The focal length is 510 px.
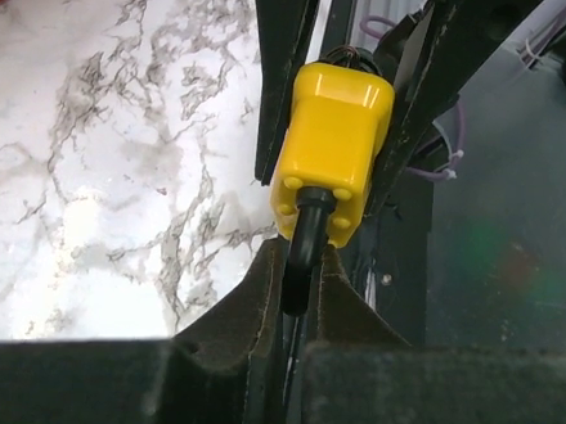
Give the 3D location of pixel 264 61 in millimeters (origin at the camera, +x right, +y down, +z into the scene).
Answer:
(-5, -42, 138)

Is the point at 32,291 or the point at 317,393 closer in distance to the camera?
the point at 317,393

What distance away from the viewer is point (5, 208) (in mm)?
391

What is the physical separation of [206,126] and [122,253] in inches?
5.87

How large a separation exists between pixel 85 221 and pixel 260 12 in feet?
1.057

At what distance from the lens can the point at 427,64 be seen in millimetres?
128

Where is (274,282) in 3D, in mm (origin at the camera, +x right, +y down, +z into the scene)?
(-2, 15, 112)

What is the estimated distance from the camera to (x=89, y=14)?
495 mm

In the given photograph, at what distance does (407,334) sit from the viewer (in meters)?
0.462

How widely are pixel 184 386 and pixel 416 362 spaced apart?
2.0cm

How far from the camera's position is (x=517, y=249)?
1.844 ft

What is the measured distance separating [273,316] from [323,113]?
2.27 inches

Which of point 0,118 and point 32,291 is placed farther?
point 0,118

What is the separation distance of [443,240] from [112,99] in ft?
1.169

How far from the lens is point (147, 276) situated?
15.97 inches

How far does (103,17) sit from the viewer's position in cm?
50.0

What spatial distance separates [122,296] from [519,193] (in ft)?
1.555

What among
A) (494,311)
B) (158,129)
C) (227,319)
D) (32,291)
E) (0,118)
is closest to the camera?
(227,319)

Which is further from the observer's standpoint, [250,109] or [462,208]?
[462,208]

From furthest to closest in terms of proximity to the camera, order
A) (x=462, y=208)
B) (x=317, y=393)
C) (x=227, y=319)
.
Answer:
(x=462, y=208), (x=227, y=319), (x=317, y=393)

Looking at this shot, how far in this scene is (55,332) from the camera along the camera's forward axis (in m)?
0.367

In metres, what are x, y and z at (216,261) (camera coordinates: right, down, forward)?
(-0.055, 0.041, 0.432)

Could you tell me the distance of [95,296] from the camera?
0.386 metres
